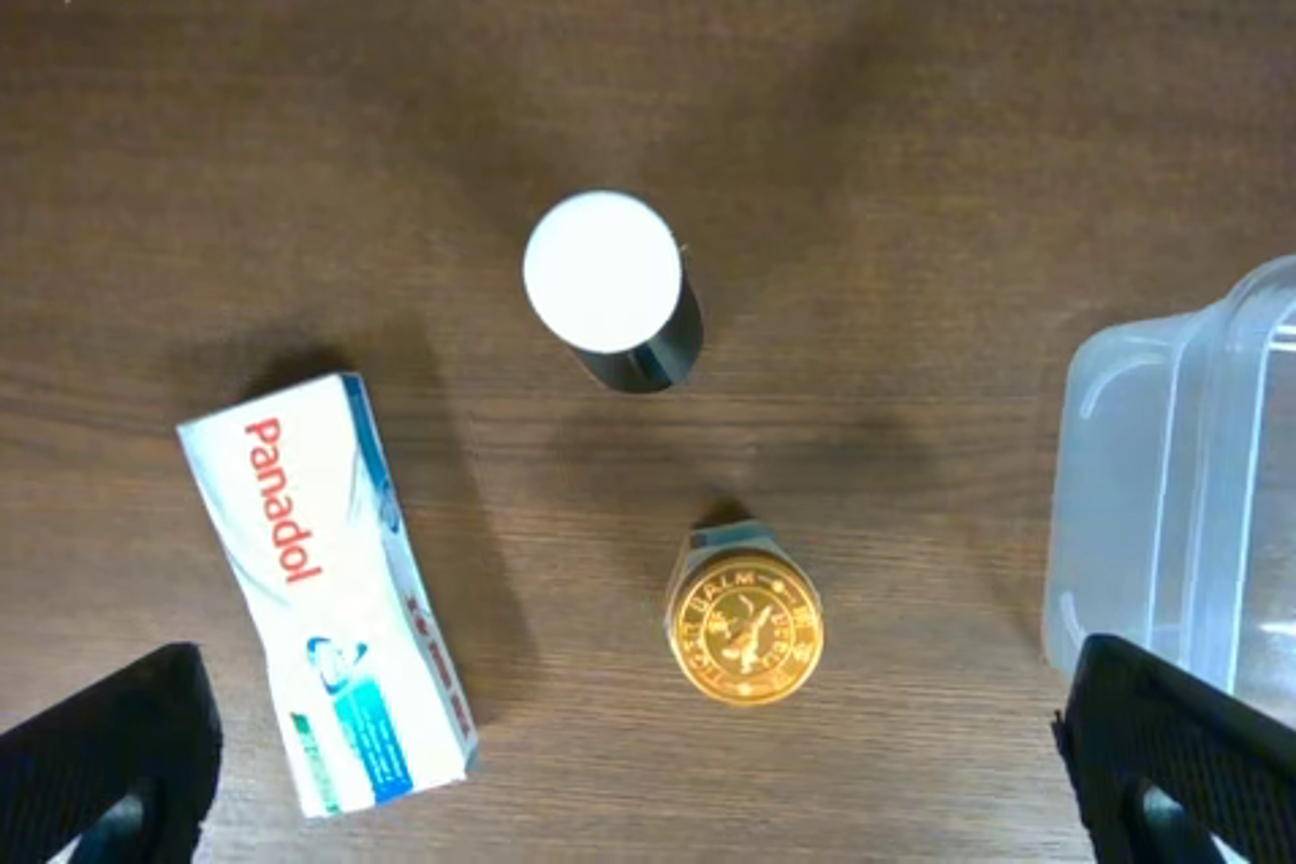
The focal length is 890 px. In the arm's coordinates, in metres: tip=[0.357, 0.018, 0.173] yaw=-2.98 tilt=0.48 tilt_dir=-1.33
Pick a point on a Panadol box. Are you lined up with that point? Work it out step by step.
Panadol box: at (321, 599)
Where the gripper would land: (669, 497)
Error right in the image ≈ -0.096 m
Error up in the image ≈ -0.026 m
Image right, in the arm's axes = (cos(yaw), sin(yaw)) = (cos(-2.98), sin(-2.98)) = (-0.987, -0.161)
Image up, in the arm's axes = (-sin(yaw), cos(yaw)) = (0.161, -0.987)
Move = error right × image right + error up × image up = -0.096 × (-0.987, -0.161) + (-0.026) × (0.161, -0.987) = (0.091, 0.041) m
New position = tip + move = (0.357, 0.018) + (0.091, 0.041) = (0.448, 0.059) m
Distance to move = √(0.091² + 0.041²) = 0.100 m
Lined up (within 0.02 m)? 0.100 ≥ 0.02, so no
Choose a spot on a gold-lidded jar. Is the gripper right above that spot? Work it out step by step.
Gold-lidded jar: at (745, 626)
Where the gripper would land: (669, 497)
Error right in the image ≈ 0.021 m
Error up in the image ≈ -0.027 m
Image right, in the arm's axes = (cos(yaw), sin(yaw)) = (cos(-2.98), sin(-2.98)) = (-0.987, -0.161)
Image up, in the arm's axes = (-sin(yaw), cos(yaw)) = (0.161, -0.987)
Move = error right × image right + error up × image up = 0.021 × (-0.987, -0.161) + (-0.027) × (0.161, -0.987) = (-0.025, 0.023) m
New position = tip + move = (0.357, 0.018) + (-0.025, 0.023) = (0.332, 0.041) m
Distance to move = √((-0.025)² + 0.023²) = 0.034 m
Lined up (within 0.02 m)? 0.034 ≥ 0.02, so no
